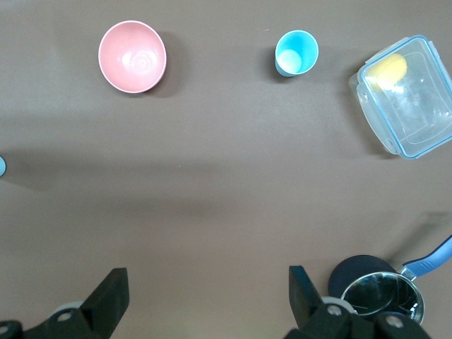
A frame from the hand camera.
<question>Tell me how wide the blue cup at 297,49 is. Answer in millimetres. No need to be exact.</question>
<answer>~82 mm</answer>
